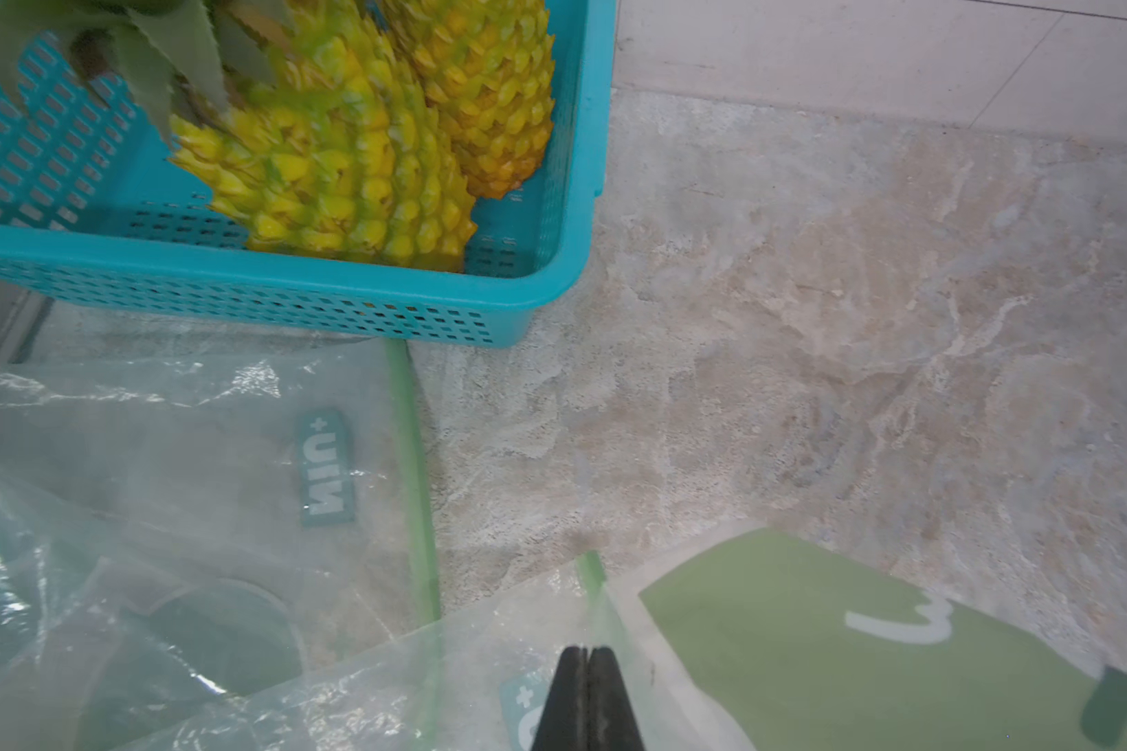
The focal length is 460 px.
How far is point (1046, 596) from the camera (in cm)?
26.3
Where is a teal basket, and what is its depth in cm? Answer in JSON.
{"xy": [82, 218], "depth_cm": 28.6}
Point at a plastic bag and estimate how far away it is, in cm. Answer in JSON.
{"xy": [192, 536], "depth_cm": 23.5}
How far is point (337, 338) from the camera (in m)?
0.281
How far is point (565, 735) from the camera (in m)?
0.069
